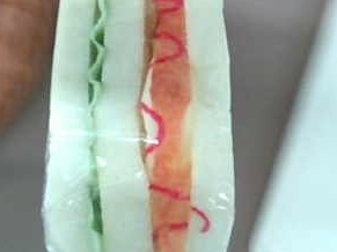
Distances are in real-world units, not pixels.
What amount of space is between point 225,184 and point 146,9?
0.051 meters

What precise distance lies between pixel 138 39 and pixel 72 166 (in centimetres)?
3.7

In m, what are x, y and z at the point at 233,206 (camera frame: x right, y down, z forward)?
(0.016, 0.019, 0.108)

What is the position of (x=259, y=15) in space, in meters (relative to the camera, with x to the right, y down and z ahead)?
(0.058, -0.070, 0.282)

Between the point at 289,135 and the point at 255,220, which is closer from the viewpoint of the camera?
the point at 289,135

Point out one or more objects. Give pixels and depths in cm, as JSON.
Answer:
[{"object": "sandwich", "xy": [139, 157], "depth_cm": 11.0}]

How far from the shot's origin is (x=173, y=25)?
0.117 meters

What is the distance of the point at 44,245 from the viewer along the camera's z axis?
34.4 cm

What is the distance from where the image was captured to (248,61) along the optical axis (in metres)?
0.293

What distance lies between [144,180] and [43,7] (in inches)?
6.03

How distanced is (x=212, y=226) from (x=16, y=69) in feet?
0.578

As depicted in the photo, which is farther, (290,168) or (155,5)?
(290,168)

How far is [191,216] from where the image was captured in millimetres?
107

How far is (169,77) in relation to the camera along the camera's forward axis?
0.113 m

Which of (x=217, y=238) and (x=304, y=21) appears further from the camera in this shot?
(x=304, y=21)

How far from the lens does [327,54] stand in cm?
28.9

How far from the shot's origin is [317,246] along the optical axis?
352 millimetres

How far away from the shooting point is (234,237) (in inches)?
13.60
